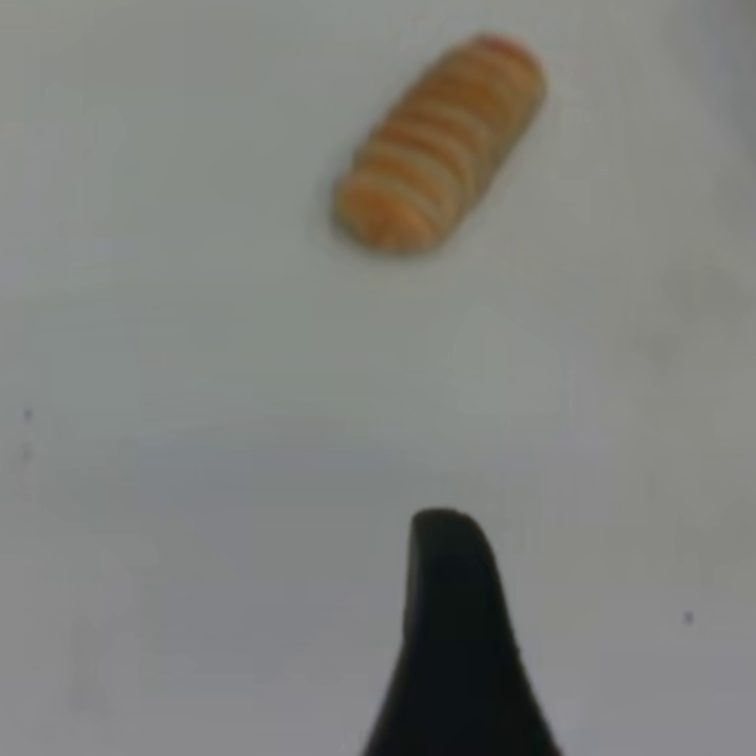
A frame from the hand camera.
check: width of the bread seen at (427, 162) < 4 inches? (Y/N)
Y.
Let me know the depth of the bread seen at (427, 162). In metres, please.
0.535
